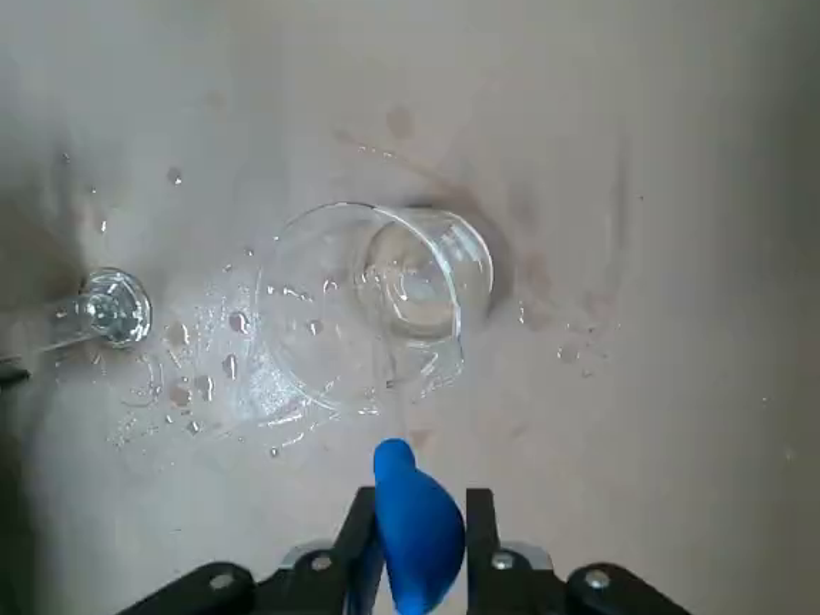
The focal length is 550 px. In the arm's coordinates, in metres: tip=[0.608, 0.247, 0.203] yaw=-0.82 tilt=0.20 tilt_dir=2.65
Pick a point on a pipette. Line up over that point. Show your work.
Pipette: pixel (418, 530)
Going straight down, the gripper lands at: (426, 514)
Error right in the image ≈ 0.003 m
Error up in the image ≈ 0.006 m (measured parallel to the ground, though from here the point appears below the landing spot)
Image right, in the arm's axes = (cos(yaw), sin(yaw)) = (cos(-0.82), sin(-0.82)) = (0.682, -0.731)
Image up, in the arm's axes = (-sin(yaw), cos(yaw)) = (0.731, 0.682)
Move = error right × image right + error up × image up = 0.003 × (0.682, -0.731) + 0.006 × (0.731, 0.682) = (0.006, 0.002) m
New position = tip + move = (0.608, 0.247) + (0.006, 0.002) = (0.614, 0.249) m
Length of the move = √(0.006² + 0.002²) = 0.006 m
Lined up before the move (within 0.02 m)? 0.006 < 0.02, so yes
